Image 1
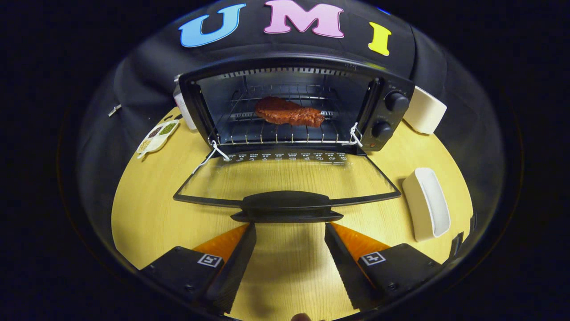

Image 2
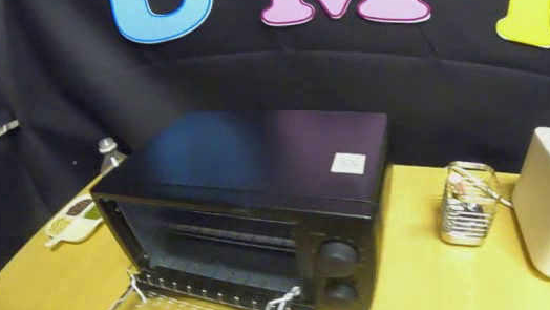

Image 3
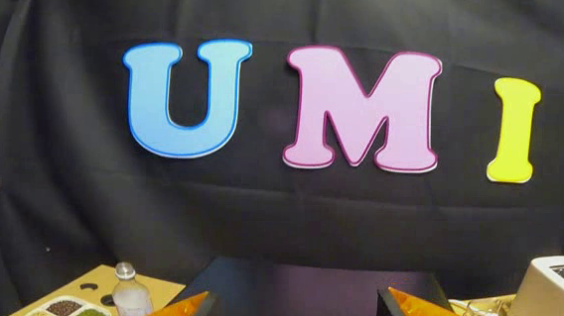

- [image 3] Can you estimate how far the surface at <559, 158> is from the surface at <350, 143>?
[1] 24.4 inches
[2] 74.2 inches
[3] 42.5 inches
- 1
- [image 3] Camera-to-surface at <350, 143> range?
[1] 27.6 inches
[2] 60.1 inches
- 1
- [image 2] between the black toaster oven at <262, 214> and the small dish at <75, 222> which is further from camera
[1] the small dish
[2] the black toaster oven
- 1
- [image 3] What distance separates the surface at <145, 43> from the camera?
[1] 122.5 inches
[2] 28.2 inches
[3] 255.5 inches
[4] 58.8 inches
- 2
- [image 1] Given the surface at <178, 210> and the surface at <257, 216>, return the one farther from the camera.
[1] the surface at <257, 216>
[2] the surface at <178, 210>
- 2
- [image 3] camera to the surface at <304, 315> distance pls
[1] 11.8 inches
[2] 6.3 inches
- 1
